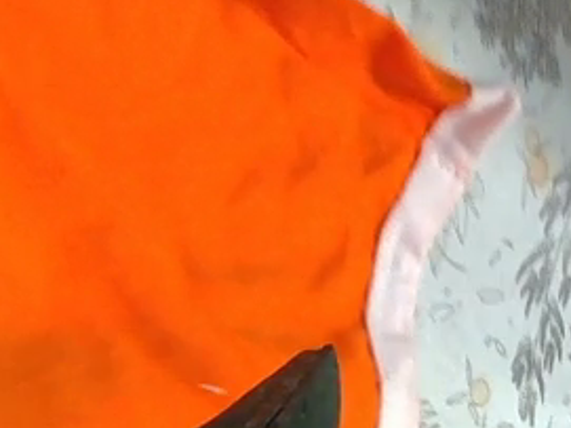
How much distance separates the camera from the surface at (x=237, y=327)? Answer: Approximately 237mm.
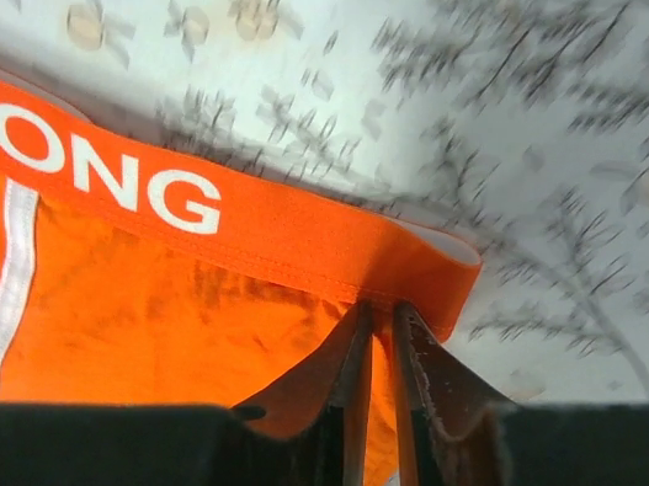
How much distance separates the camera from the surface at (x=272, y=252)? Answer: Approximately 142mm.
